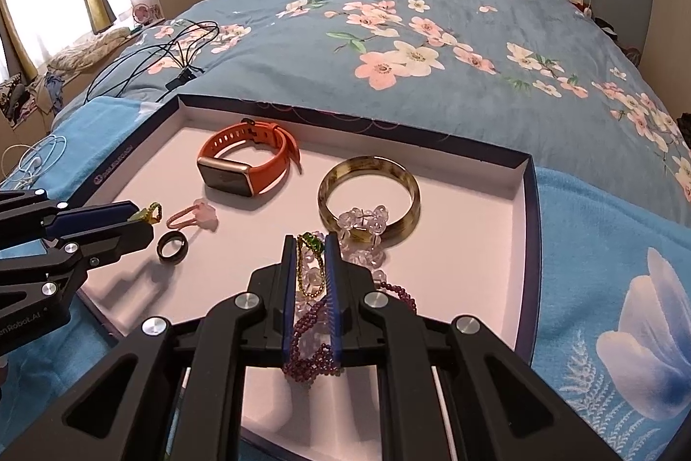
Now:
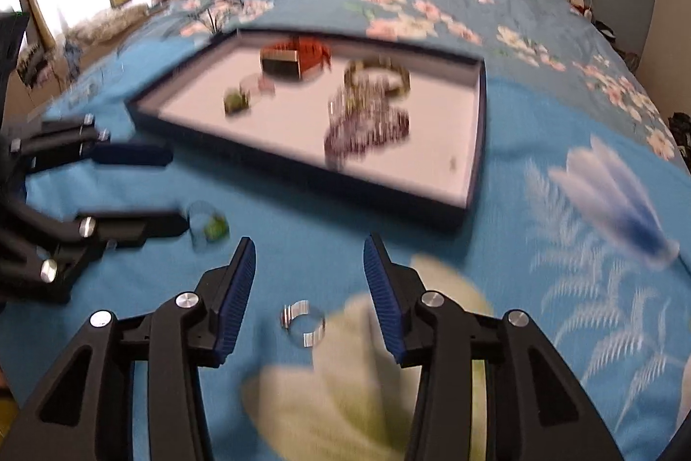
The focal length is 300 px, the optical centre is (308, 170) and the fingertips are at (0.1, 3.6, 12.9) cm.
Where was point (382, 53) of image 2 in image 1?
[376, 144]
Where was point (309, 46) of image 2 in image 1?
[269, 132]
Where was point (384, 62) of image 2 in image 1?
[380, 164]
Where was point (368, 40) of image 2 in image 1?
[354, 122]
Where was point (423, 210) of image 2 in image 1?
out of view
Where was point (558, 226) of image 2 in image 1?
[591, 425]
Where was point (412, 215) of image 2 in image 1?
out of view
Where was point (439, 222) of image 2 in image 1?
out of view
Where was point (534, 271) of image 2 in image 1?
out of view
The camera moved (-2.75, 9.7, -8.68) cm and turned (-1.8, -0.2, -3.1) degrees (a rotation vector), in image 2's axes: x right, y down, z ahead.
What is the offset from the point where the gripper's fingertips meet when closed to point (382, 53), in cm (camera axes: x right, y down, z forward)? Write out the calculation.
In image 1: (376, 144)
Lens distortion: too large to triangulate
Depth: about 28.2 cm
Right of the camera: about 7.6 cm
Down from the camera: about -11.9 cm
From the fingertips = (right, down, depth) - fingertips = (7.6, -11.9, 28.2) - (0.1, 3.6, 12.9) = (7.5, -15.5, 15.3) cm
Would closing now pinch that exact spot? no
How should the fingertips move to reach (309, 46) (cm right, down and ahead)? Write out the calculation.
In image 1: (269, 132)
Lens distortion: too large to triangulate
Depth: about 30.7 cm
Right of the camera: about 0.1 cm
Down from the camera: about -13.5 cm
From the fingertips = (right, down, depth) - fingertips = (0.1, -13.5, 30.7) - (0.1, 3.6, 12.9) = (0.0, -17.1, 17.8) cm
Would closing now pinch that exact spot? no
